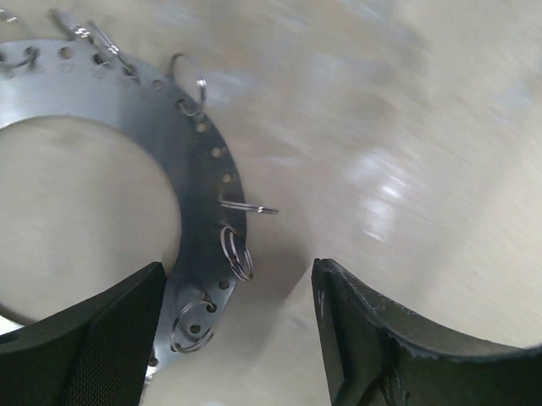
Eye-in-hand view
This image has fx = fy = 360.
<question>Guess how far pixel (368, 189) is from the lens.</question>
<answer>Measured from the camera, pixel (368, 189) is 16.1 cm away.</answer>
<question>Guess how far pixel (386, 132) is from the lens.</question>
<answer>Measured from the camera, pixel (386, 132) is 15.9 cm away.</answer>
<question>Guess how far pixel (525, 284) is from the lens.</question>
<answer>Measured from the camera, pixel (525, 284) is 18.4 cm away.</answer>
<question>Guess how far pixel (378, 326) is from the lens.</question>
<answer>Measured from the camera, pixel (378, 326) is 8.3 cm away.</answer>
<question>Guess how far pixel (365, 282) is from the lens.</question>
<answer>Measured from the camera, pixel (365, 282) is 16.7 cm away.</answer>
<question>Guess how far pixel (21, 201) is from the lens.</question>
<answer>Measured from the camera, pixel (21, 201) is 13.6 cm away.</answer>
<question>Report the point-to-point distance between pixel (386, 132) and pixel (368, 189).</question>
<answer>The straight-line distance between pixel (386, 132) and pixel (368, 189) is 2.6 cm.</answer>
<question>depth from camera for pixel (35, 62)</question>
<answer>The camera's distance to pixel (35, 62) comes out to 13.0 cm.</answer>
